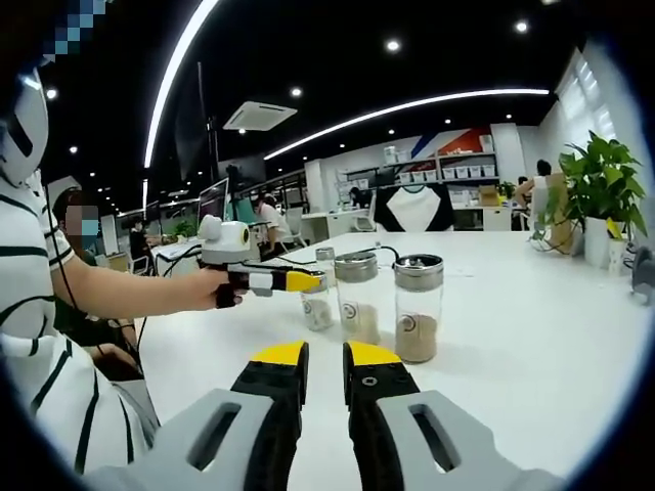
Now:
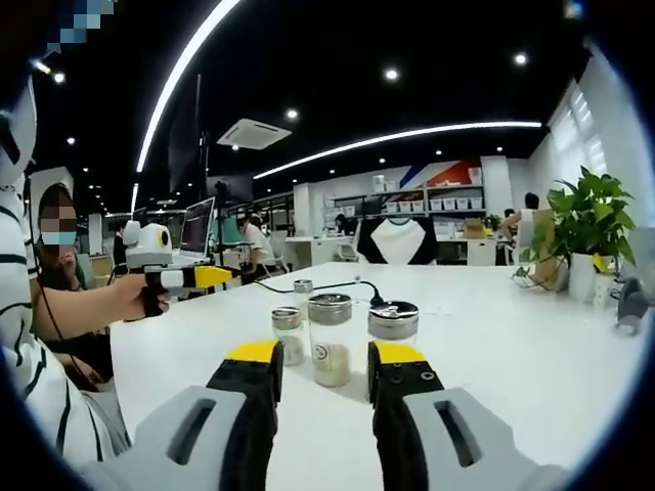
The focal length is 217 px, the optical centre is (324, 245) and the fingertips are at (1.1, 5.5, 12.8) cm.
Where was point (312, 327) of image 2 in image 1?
[339, 286]
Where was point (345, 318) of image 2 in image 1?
[371, 275]
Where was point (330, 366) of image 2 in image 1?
[359, 325]
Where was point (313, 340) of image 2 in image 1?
[341, 299]
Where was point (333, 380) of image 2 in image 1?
[363, 338]
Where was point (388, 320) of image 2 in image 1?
[414, 270]
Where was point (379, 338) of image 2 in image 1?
[405, 289]
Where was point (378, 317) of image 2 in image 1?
[404, 268]
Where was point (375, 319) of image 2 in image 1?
[401, 270]
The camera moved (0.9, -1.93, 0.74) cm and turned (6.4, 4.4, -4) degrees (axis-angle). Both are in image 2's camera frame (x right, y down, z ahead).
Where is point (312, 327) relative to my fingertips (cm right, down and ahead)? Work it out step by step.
Same point in image 1: (339, 286)
Lens distortion: too large to triangulate
Depth ≈ 24.9 cm
Right of the camera ≈ -1.5 cm
Down from the camera ≈ 10.0 cm
Offset = (right, down, depth) − fingertips = (-1.5, 10.0, 24.9) − (1.1, 5.5, 12.8) = (-2.6, 4.5, 12.1) cm
Would the fingertips close on that exact spot? no
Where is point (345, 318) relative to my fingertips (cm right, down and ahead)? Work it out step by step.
Same point in image 1: (371, 275)
Lens distortion: too large to triangulate
Depth ≈ 24.5 cm
Right of the camera ≈ 2.4 cm
Down from the camera ≈ 8.6 cm
Offset = (right, down, depth) − fingertips = (2.4, 8.6, 24.5) − (1.1, 5.5, 12.8) = (1.3, 3.1, 11.7) cm
Would the fingertips close on that exact spot? no
